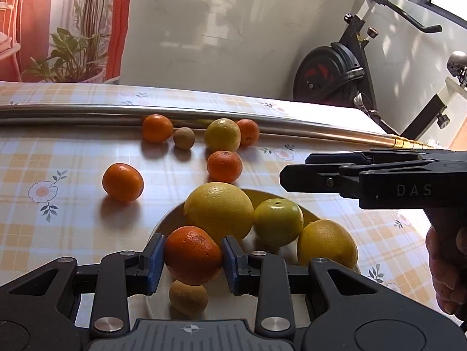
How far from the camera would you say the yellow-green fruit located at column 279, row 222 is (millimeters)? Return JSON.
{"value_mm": 236}

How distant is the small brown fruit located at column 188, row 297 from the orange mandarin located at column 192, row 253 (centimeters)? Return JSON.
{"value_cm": 6.9}

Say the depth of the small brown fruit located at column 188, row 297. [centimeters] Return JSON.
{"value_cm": 18.1}

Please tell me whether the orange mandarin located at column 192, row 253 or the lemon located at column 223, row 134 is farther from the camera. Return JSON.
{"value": "lemon"}

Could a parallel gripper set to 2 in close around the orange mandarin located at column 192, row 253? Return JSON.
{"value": true}

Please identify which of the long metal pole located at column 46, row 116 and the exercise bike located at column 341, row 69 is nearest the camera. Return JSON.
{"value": "long metal pole"}

